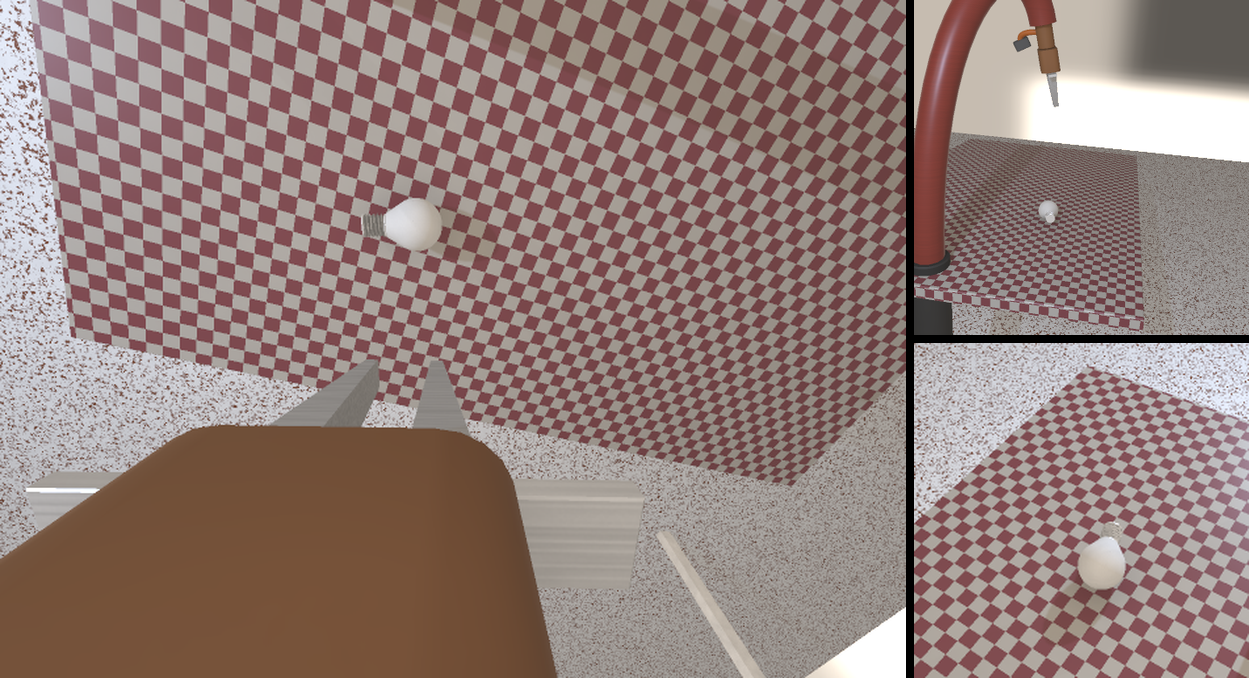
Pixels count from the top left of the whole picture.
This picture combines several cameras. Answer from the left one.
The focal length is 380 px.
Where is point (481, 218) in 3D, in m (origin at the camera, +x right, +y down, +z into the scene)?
(0.034, -0.146, 0.457)

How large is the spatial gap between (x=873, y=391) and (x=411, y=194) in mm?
838

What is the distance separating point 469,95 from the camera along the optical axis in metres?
0.399

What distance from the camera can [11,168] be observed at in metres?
1.127

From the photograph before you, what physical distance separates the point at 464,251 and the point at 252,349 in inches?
12.25

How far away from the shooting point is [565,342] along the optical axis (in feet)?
1.794

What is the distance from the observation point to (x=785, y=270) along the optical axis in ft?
1.719

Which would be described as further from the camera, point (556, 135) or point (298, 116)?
point (556, 135)

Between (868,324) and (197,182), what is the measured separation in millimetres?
944

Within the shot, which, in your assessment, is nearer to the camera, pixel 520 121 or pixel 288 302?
pixel 520 121

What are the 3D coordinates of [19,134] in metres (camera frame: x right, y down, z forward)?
(-1.235, -0.583, 1.092)

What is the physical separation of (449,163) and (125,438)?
1898 mm

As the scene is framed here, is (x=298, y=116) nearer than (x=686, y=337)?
Yes

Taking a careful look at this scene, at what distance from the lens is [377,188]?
0.432m

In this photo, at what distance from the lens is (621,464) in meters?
1.919

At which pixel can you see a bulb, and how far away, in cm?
[406, 224], 40.1 cm

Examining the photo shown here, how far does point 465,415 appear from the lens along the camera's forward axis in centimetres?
59.1

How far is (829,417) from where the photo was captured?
66.3cm
